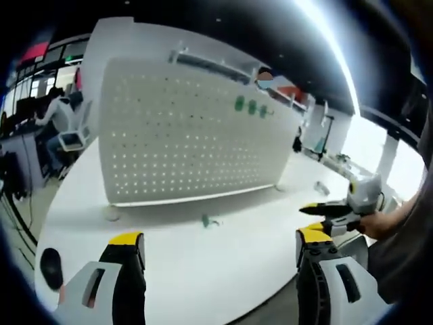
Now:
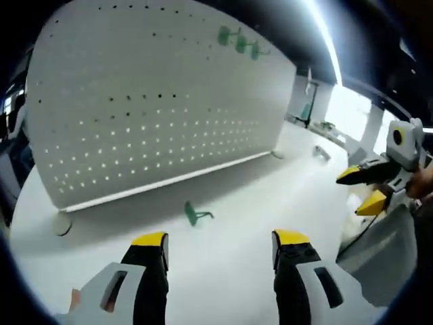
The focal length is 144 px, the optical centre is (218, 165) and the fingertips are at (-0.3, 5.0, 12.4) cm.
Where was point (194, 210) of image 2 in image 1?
[208, 219]
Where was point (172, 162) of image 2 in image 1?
[192, 187]
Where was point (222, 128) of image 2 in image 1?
[233, 167]
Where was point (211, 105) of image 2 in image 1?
[226, 148]
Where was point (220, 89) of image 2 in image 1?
[234, 140]
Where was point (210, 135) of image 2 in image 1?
[224, 171]
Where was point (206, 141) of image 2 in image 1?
[221, 175]
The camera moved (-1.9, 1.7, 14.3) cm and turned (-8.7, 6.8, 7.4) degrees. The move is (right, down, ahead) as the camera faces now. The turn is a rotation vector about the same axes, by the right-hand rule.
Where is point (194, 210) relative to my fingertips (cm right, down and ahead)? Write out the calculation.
Same point in image 1: (208, 219)
Lens distortion: too large to triangulate
Estimated depth ≈ 24.3 cm
Right of the camera ≈ -4.2 cm
Down from the camera ≈ 8.0 cm
Offset = (right, down, depth) − fingertips = (-4.2, 8.0, 24.3) − (-0.3, 5.0, 12.4) = (-3.9, 3.0, 11.9) cm
Between the fingers? no
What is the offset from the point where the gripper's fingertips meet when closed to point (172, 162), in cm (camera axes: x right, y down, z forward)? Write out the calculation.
Same point in image 1: (192, 187)
Lens distortion: small
Without the rotation = (192, 187) rotated by (8.7, -6.8, -7.4) degrees = (176, 170)
Parallax in y = 170 − 162 = 8 px, too small to triangulate
Estimated depth ≈ 27.8 cm
Right of the camera ≈ -9.2 cm
Down from the camera ≈ -0.5 cm
Offset = (right, down, depth) − fingertips = (-9.2, -0.5, 27.8) − (-0.3, 5.0, 12.4) = (-8.9, -5.5, 15.4) cm
Between the fingers? no
